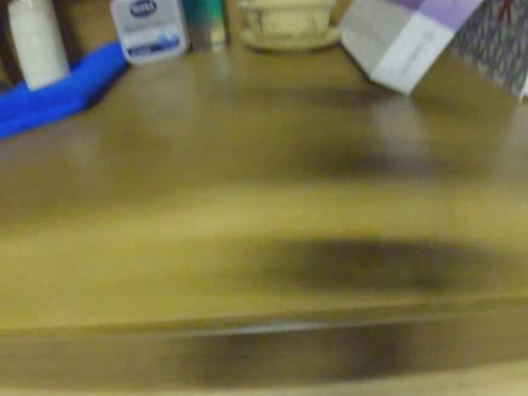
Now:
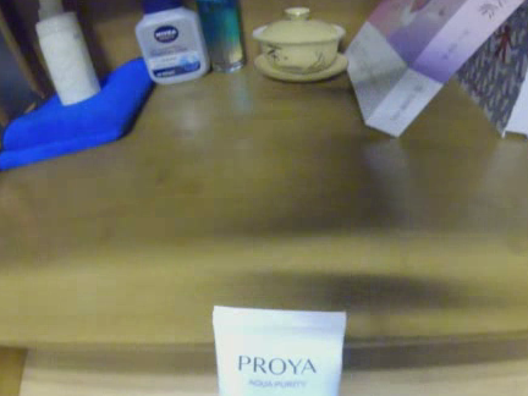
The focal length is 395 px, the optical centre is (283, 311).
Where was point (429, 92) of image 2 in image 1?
[439, 41]
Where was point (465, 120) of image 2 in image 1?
[476, 84]
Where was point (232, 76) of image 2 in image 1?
[215, 55]
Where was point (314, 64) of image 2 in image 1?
[305, 31]
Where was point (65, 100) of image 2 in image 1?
[31, 84]
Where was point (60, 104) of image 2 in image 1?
[26, 88]
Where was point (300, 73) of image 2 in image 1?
[289, 42]
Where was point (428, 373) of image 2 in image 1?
[468, 376]
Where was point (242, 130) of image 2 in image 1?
[225, 93]
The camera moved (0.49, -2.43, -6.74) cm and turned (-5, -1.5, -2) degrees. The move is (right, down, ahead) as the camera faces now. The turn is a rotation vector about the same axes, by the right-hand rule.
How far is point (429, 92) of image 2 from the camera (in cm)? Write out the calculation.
Same point in image 1: (439, 41)
Lens distortion: too large to triangulate
Depth ≈ 21.4 cm
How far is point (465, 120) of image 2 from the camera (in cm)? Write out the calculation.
Same point in image 1: (476, 84)
Lens distortion: too large to triangulate
Depth ≈ 27.3 cm
